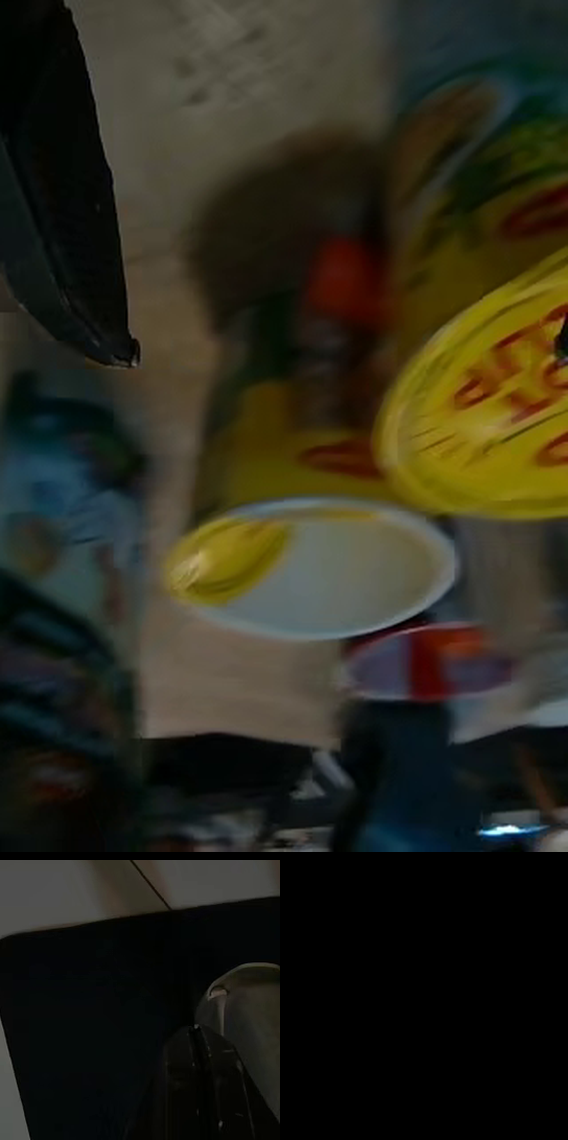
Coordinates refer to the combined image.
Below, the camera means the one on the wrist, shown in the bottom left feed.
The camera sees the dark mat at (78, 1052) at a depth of 646 mm.
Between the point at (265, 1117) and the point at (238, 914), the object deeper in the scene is the point at (238, 914).
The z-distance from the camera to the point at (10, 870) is 605 mm.
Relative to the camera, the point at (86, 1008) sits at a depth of 637 mm.
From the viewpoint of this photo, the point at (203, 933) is 628 mm away.
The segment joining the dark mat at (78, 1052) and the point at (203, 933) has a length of 257 mm.
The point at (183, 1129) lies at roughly 71 mm from the camera.
